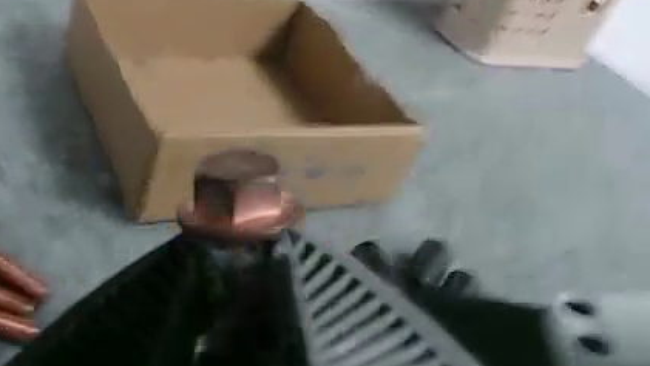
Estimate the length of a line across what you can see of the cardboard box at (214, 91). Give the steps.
True size ≈ 17.9 cm
Edges: (83, 103), (370, 79)
Apparent size = sqrt((370 - 83)^2 + (103 - 79)^2) = 288 px
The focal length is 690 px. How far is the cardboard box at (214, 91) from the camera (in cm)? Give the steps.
Distance = focal length * true size / apparent size = 690 * 17.9 / 288 = 42.9 cm
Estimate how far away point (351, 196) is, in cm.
39.2
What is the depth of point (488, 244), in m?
0.410
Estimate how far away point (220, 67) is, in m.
0.486
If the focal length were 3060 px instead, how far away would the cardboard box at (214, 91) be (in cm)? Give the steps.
Distance = focal length * true size / apparent size = 3060 * 17.9 / 288 = 190.2 cm
